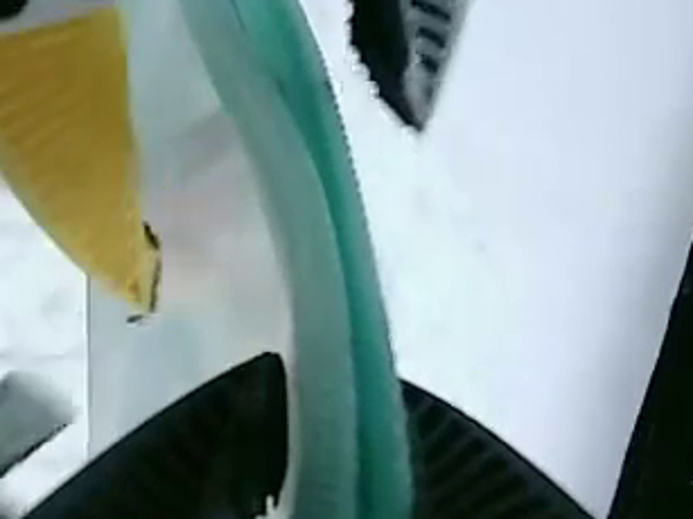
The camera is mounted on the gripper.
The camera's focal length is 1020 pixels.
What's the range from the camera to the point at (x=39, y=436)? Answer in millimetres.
I'd estimate 337 mm.

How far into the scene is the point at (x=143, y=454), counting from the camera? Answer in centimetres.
The depth is 11.9 cm.

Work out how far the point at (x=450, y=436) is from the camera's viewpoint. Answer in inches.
Approximately 4.8 in.

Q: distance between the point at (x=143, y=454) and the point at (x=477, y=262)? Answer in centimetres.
Close to 36.3 cm.

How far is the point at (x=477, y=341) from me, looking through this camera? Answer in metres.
Roughly 0.484 m.

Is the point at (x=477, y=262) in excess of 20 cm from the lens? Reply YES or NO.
YES

